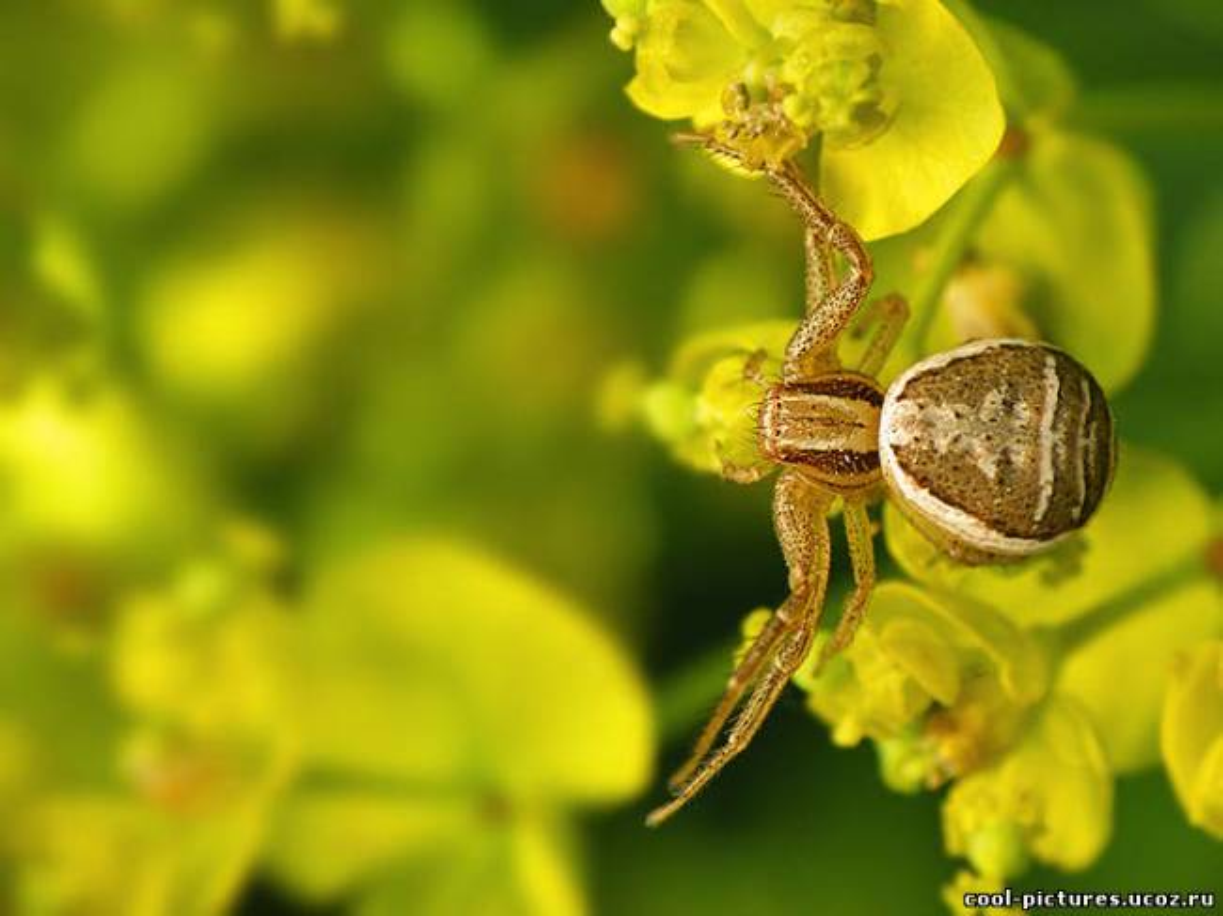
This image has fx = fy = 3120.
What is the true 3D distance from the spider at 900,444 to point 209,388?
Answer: 2.6 centimeters
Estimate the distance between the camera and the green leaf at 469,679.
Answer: 9.0 centimeters
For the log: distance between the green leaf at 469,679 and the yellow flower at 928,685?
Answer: 2.0 centimeters
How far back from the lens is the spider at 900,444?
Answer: 7.6 centimeters
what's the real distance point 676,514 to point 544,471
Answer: 0.4 centimeters
